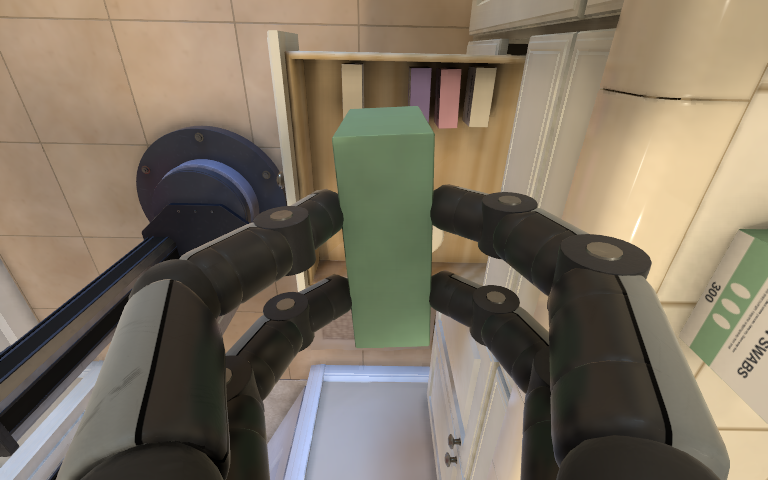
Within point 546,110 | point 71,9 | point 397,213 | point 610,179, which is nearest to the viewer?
point 397,213

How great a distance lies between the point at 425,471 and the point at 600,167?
125.7cm

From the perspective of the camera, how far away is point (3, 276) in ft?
4.309

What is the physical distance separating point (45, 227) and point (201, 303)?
1646 millimetres

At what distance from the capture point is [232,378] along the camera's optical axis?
0.318 feet

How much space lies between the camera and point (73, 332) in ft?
2.413

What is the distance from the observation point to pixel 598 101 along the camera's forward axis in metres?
0.255

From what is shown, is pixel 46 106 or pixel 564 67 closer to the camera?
pixel 564 67

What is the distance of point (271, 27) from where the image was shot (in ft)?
3.105

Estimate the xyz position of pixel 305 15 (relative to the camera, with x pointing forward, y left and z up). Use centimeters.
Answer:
(93.3, 20.9, 59.8)

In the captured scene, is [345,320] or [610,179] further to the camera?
[345,320]

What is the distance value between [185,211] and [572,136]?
1035mm

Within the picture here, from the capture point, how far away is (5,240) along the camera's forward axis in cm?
126.4

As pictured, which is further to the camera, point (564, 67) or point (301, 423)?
point (301, 423)

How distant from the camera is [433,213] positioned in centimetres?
11.9

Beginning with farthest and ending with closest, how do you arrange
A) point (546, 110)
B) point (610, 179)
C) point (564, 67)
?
point (546, 110) > point (564, 67) > point (610, 179)

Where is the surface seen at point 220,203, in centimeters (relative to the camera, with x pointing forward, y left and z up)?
(104.2, 48.7, 10.9)

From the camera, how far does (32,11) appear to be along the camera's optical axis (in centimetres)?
93.1

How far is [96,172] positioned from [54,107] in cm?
20.5

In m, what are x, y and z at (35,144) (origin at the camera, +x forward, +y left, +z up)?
(1.099, 1.093, 0.300)

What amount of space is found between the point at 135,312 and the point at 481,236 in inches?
3.55

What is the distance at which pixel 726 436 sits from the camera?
0.354m

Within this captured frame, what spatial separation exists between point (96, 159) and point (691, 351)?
148.3 centimetres
